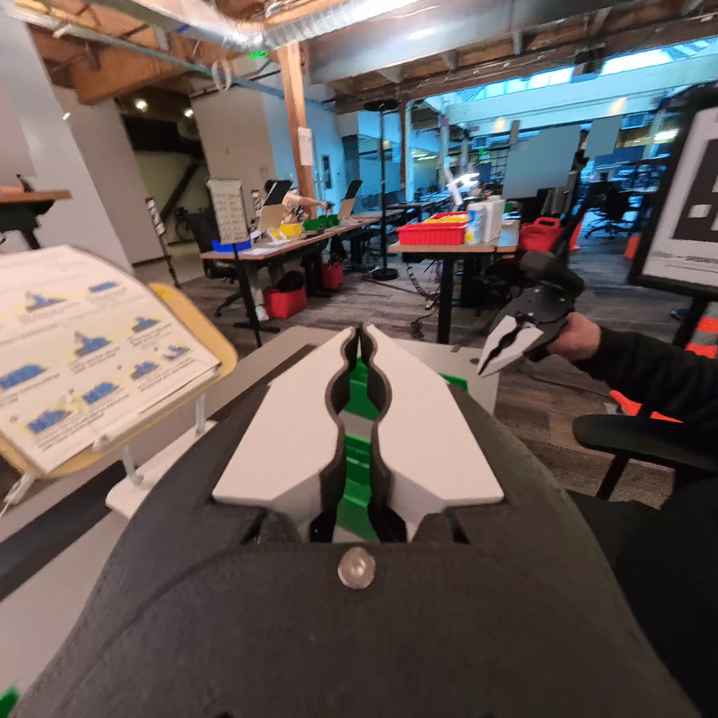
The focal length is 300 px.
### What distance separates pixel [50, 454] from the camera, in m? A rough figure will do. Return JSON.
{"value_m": 0.39}

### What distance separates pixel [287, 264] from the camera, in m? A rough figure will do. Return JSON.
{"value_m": 3.22}

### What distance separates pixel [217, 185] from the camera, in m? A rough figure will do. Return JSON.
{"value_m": 1.64}

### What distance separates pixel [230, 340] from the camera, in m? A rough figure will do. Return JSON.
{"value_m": 2.82}

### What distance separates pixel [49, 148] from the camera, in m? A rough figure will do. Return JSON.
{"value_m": 3.31}

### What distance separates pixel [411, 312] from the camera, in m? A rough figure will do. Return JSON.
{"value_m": 3.06}

